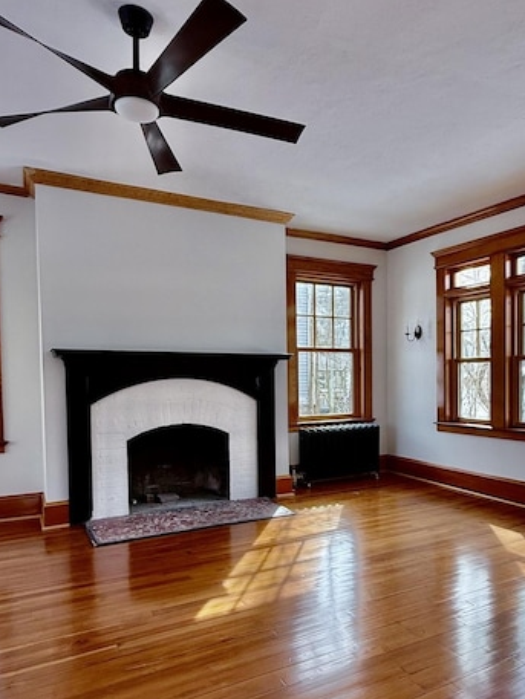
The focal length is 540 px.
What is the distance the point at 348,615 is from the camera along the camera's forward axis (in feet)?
8.80

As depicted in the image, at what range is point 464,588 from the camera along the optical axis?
2.94m

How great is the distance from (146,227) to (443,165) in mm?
2610

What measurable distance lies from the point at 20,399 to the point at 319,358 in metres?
3.08

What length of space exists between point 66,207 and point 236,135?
1.79 m

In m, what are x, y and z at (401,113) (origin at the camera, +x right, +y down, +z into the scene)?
(0.89, -1.45, 3.43)

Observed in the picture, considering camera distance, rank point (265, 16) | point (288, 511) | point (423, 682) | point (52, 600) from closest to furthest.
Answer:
1. point (423, 682)
2. point (265, 16)
3. point (52, 600)
4. point (288, 511)

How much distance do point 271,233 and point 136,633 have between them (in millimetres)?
3972

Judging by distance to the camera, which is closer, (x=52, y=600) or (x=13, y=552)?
(x=52, y=600)

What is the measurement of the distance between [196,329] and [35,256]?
4.86 feet

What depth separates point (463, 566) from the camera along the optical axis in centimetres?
328

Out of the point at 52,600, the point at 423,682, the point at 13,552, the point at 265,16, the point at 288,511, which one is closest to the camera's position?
the point at 423,682

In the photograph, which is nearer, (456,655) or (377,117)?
(456,655)

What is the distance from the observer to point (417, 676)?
206 centimetres

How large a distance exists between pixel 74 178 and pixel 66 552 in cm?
299

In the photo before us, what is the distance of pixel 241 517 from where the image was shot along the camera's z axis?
4.64 m

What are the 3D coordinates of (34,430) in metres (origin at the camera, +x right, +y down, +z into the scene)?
(-2.01, 0.77, 5.08)

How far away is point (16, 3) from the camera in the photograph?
2.62 m

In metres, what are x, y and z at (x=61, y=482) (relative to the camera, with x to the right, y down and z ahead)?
(-1.67, 1.17, 4.70)

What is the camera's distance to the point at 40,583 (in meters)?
3.41

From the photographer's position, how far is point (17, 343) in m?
5.04

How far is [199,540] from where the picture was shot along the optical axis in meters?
4.12
